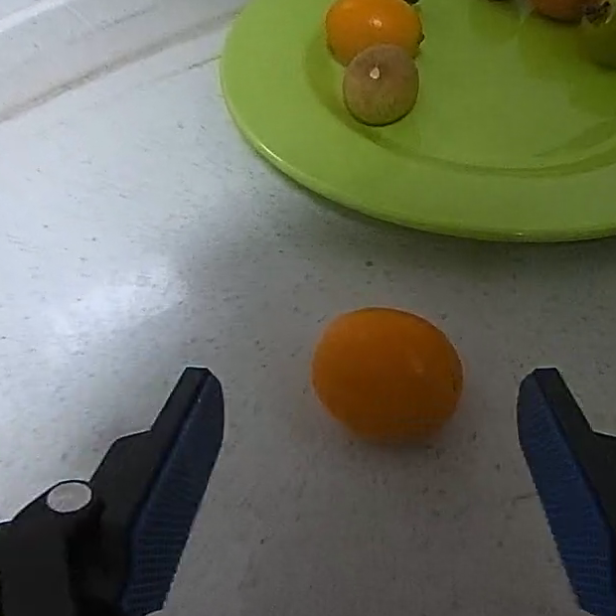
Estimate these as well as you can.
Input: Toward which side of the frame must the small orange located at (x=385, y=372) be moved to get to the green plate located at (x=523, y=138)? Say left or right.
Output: right
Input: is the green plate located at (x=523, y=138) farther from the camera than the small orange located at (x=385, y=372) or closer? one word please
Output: farther
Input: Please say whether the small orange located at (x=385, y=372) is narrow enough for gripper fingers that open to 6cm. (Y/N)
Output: Y
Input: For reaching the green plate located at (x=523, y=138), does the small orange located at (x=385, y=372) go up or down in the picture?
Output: up
